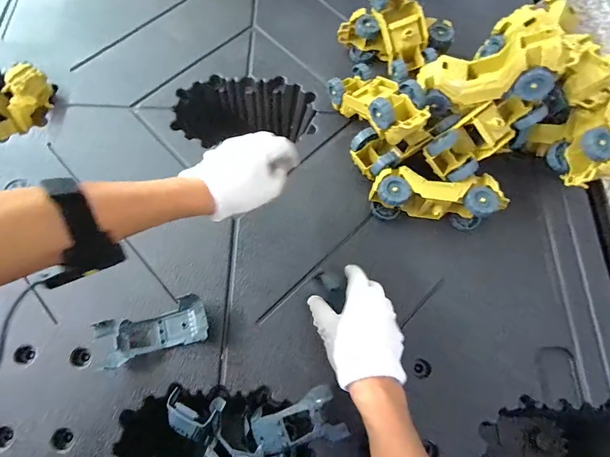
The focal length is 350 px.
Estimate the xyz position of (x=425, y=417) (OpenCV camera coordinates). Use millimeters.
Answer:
(145, 229, 426)

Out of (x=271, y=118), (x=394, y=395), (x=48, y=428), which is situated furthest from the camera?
(x=271, y=118)

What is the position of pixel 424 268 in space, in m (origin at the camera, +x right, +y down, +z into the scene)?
(0.162, 0.054, 0.479)

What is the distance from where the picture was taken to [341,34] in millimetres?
569

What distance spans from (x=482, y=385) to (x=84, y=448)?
48.0 centimetres

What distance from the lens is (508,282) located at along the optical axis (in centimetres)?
47.2

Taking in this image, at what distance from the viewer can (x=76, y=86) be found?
0.57 m

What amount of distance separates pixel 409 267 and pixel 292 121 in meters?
0.33

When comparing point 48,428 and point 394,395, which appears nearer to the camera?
point 394,395

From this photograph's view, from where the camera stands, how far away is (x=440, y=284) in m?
0.47

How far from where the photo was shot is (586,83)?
42.9 centimetres

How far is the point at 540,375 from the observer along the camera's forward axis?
0.44 metres

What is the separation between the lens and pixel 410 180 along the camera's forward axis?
46.0 centimetres

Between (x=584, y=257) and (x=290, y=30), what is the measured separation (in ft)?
1.91

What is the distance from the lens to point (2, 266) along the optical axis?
228 millimetres

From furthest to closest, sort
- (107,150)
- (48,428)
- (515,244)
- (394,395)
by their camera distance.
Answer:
1. (107,150)
2. (515,244)
3. (48,428)
4. (394,395)

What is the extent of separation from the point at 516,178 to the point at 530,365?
0.865 feet

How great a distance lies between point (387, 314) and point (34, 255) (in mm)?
329

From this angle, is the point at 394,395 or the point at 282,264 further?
the point at 282,264

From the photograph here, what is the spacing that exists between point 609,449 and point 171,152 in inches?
28.69

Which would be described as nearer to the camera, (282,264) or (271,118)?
(282,264)

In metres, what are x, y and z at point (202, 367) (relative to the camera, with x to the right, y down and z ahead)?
(-0.128, 0.173, 0.429)

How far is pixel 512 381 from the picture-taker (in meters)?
0.43
